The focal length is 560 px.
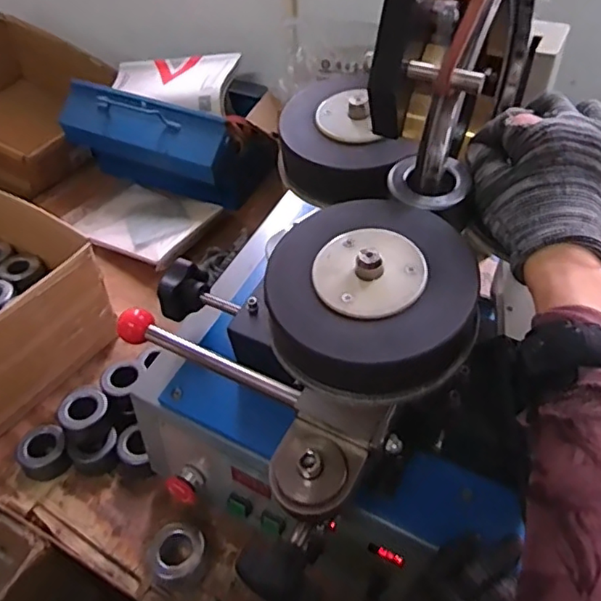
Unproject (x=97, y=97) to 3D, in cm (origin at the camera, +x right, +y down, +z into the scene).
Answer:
(-37.4, -37.4, 104.0)

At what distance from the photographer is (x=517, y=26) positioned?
0.51m

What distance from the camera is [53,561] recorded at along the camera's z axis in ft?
2.15

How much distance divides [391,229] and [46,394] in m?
0.61

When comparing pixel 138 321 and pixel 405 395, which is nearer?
pixel 405 395

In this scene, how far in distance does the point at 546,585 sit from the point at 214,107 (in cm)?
91.0

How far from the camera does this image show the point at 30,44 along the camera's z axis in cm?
129.1

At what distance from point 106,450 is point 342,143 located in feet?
1.62

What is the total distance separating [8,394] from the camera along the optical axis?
0.72m

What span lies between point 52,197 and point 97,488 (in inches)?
26.20

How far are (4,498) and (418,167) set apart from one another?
2.072 feet

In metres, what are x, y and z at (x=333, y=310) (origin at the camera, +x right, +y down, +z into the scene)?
(0.020, 0.006, 0.341)

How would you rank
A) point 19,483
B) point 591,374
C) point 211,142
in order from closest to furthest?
1. point 591,374
2. point 19,483
3. point 211,142

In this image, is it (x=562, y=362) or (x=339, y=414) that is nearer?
(x=562, y=362)

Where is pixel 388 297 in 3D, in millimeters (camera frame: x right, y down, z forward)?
(53, -2, 341)

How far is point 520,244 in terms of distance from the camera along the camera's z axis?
0.33m

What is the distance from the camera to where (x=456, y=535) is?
0.46 meters

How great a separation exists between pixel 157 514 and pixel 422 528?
344 mm

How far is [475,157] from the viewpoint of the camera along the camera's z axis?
39.1 centimetres

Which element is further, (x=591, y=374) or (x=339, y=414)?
(x=339, y=414)

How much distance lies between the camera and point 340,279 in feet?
1.16

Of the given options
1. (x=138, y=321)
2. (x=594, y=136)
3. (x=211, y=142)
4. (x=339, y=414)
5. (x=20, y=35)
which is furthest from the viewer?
(x=20, y=35)

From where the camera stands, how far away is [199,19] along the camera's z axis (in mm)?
1121
